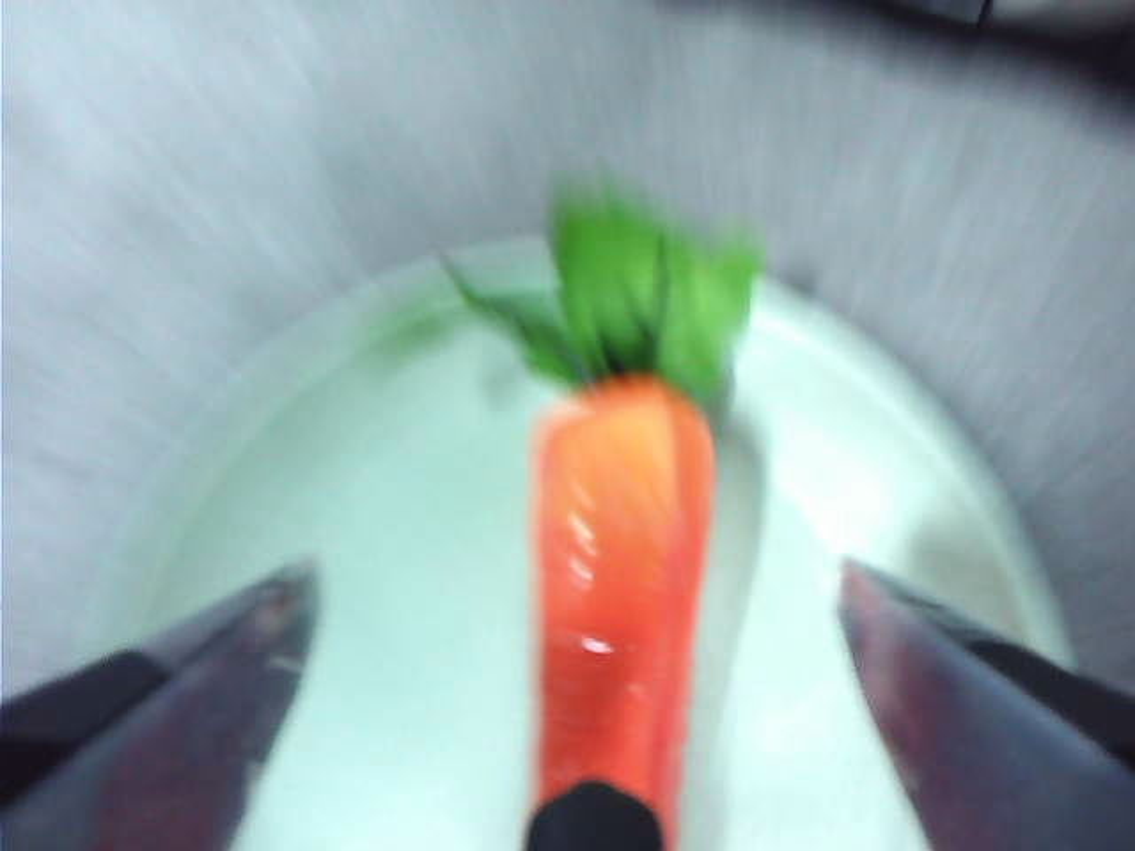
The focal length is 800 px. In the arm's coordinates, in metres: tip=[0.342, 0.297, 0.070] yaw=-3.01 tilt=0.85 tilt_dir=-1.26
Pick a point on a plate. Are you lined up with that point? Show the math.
Plate: at (364, 451)
Where the gripper would land if lowered straight down: (597, 602)
Offset right in the picture ≈ -0.067 m
Offset up in the picture ≈ 0.050 m
Picture right, in the arm's axes = (cos(yaw), sin(yaw)) = (cos(-3.01), sin(-3.01)) = (-0.991, -0.131)
Picture up, in the arm's axes = (-sin(yaw), cos(yaw)) = (0.131, -0.991)
Move = offset right · picture right + offset up · picture up = -0.067 · (-0.991, -0.131) + 0.050 · (0.131, -0.991) = (0.073, -0.041) m
Target = tip + move = (0.342, 0.297) + (0.073, -0.041) = (0.415, 0.256) m
Length of the move = √(0.073² + (-0.041)²) = 0.084 m
Lined up (within 0.02 m)? 0.084 ≥ 0.02, so no
